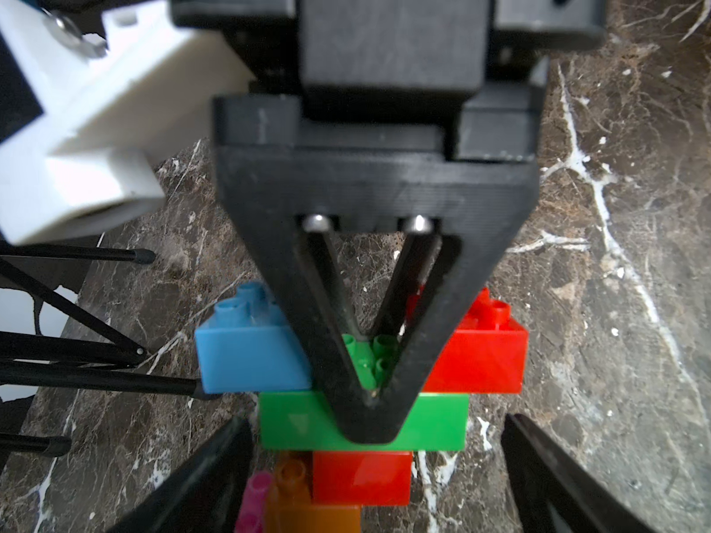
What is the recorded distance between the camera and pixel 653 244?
0.198 meters

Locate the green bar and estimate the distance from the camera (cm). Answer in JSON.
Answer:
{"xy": [294, 424], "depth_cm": 9.2}

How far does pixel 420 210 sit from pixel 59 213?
0.091m

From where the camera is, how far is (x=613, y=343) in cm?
19.1

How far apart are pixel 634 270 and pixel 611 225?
0.034m

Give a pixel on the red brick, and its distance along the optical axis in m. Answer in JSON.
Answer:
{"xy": [473, 359], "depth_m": 0.087}

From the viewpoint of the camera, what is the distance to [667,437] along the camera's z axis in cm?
16.8

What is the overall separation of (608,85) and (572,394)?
243mm

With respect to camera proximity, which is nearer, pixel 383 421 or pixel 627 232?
pixel 383 421

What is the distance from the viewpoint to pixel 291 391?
9.0 centimetres

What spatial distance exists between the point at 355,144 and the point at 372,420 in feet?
0.227

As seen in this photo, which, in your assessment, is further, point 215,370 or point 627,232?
point 627,232

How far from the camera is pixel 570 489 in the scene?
63 mm

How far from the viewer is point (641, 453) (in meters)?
0.171

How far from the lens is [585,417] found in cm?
18.5

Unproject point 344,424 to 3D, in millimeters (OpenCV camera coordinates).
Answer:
(-3, 42, 87)

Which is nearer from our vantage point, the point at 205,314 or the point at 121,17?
the point at 121,17

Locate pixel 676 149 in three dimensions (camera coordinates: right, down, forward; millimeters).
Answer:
(242, -83, 209)

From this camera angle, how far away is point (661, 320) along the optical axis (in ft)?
0.605

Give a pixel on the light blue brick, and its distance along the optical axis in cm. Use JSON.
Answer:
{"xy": [249, 355], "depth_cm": 8.7}
